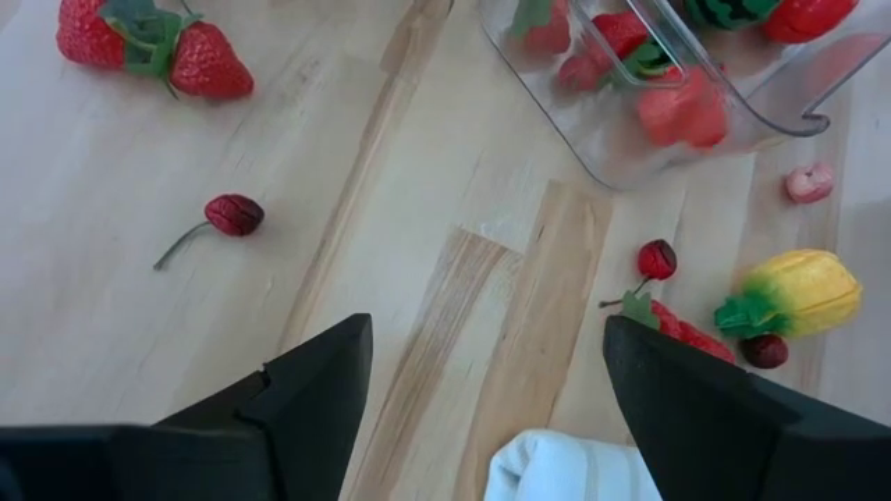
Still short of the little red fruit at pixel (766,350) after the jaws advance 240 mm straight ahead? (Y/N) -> N
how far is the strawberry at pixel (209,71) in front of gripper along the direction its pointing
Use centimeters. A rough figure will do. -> 11
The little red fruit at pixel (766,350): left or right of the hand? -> right
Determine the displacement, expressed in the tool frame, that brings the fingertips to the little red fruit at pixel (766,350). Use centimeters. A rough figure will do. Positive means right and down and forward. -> [17, 8, 13]
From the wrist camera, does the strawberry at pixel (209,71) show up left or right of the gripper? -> left
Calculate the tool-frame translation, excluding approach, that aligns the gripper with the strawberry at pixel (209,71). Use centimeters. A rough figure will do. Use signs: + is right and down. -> [-12, -6]
